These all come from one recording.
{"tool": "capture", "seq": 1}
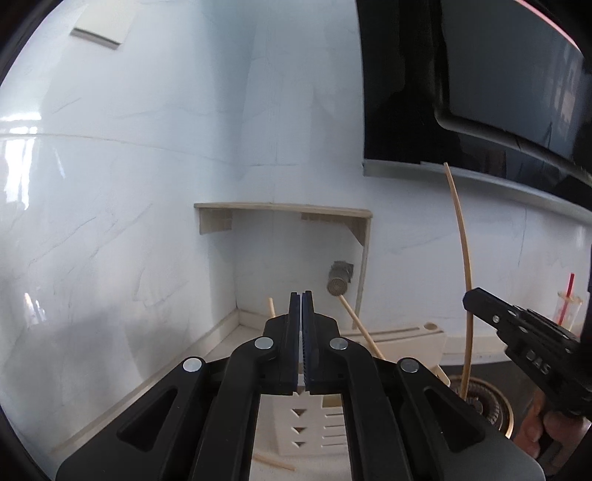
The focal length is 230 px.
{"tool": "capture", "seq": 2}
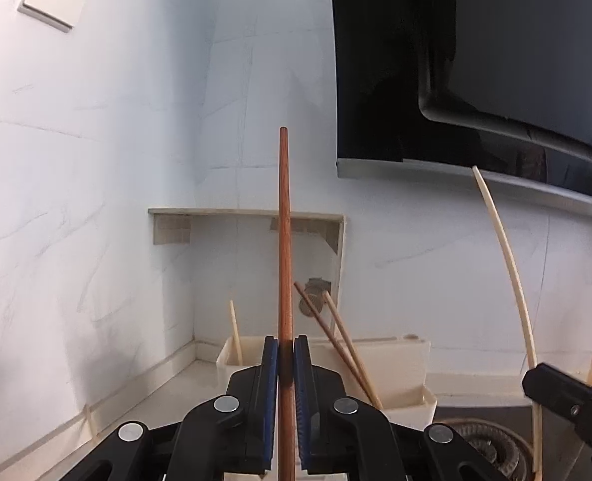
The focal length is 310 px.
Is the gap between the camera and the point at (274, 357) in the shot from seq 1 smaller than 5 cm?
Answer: No.
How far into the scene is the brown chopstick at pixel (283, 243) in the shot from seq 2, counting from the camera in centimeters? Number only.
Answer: 14.8
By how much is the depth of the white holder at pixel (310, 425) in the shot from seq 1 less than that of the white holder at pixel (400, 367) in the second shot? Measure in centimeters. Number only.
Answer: 9.7
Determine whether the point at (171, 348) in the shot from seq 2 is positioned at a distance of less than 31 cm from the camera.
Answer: No.
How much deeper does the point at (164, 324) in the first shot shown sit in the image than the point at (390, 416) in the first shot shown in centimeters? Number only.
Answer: 26.1
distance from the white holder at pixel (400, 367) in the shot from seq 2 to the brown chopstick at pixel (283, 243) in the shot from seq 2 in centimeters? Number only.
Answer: 21.3
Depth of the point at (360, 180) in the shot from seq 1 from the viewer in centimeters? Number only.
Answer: 42.0
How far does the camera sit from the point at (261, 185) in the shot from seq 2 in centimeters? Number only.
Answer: 54.3
